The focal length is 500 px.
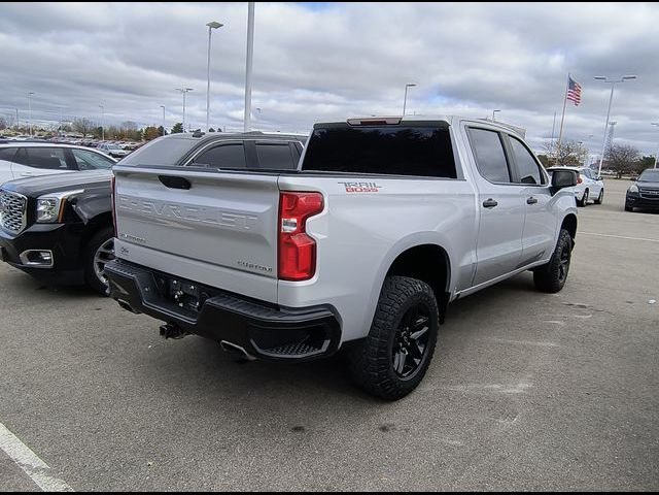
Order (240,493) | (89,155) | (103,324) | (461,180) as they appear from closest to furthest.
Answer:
(240,493), (461,180), (103,324), (89,155)

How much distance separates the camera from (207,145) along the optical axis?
19.0 feet

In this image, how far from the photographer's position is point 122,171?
3.59m

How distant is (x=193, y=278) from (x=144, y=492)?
3.87ft

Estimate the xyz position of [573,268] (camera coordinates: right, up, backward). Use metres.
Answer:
(3.86, -0.33, -7.95)

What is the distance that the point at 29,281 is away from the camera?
20.0ft

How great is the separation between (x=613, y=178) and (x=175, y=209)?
78.2 metres

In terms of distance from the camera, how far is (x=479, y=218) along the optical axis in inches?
161

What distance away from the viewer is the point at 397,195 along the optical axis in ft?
10.4

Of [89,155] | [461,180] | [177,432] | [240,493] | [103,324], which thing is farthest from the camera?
[89,155]

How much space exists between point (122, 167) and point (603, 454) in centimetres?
360

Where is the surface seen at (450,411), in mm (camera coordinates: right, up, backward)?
(789, -1071, -3275)

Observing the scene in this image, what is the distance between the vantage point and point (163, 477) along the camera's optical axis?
2.55 meters

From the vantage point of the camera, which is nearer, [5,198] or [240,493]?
[240,493]

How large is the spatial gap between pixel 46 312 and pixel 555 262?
18.5ft

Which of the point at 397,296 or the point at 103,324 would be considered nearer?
the point at 397,296

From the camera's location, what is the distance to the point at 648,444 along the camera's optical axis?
9.72 ft

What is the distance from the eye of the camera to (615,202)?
2384cm

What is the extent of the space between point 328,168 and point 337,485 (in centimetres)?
295

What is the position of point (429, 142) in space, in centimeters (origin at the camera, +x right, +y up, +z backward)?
(84, 87, -419)

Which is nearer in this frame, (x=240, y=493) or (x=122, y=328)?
(x=240, y=493)

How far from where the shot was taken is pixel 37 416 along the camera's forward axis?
310cm

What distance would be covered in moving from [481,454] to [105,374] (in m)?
2.65
